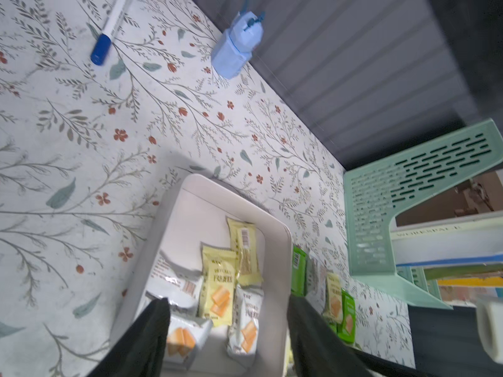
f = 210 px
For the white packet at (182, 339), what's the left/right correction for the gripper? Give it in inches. 1.7 inches left
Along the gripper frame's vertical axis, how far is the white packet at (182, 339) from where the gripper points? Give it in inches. 5.4 inches down
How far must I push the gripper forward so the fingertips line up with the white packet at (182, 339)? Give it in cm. 6.4 centimetres
